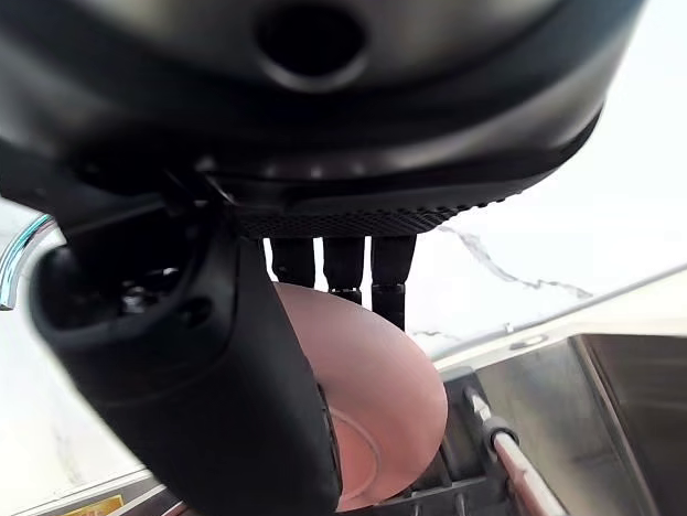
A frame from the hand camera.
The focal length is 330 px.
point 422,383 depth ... 4.8 inches
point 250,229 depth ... 2.9 inches
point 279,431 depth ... 2.6 inches
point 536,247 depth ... 16.1 inches
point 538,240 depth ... 16.0 inches
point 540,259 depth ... 16.0 inches
